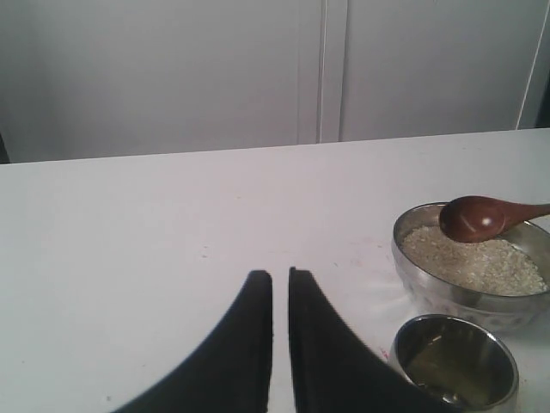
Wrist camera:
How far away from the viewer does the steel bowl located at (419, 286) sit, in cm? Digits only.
37.8

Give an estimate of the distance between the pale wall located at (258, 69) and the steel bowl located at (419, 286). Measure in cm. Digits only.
65.3

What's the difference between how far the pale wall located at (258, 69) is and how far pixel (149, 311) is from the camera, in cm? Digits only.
50.6

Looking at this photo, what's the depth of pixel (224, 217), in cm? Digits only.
54.7

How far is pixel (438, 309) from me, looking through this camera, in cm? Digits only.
37.1

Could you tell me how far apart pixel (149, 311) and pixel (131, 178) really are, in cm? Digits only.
29.7

